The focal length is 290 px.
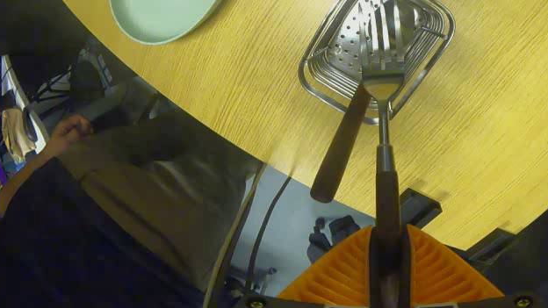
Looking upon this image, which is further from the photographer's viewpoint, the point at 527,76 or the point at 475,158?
the point at 475,158

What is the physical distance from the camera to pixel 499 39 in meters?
0.189

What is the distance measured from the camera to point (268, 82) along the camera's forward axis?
0.997ft

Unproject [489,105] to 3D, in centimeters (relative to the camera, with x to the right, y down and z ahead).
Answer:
(21.4, -5.3, 22.6)

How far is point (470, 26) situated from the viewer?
0.641 ft

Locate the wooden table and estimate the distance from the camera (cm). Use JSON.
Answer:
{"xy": [517, 79], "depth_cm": 20.0}

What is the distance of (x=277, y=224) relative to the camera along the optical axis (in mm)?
1296

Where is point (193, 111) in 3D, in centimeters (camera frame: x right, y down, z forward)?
(-10.8, -5.8, 36.4)

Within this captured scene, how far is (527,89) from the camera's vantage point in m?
0.200

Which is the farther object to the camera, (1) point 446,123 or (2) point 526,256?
(2) point 526,256

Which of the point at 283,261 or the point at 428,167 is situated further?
the point at 283,261

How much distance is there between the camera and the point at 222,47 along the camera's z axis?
1.004ft

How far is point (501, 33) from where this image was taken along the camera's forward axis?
0.184 m

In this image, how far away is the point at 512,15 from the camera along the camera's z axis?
0.170 meters

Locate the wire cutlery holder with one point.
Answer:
(429, 19)

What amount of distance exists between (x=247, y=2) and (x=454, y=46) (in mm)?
222

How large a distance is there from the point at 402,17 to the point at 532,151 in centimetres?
23.4

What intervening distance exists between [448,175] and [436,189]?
0.091ft

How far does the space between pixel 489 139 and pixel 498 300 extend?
262 millimetres
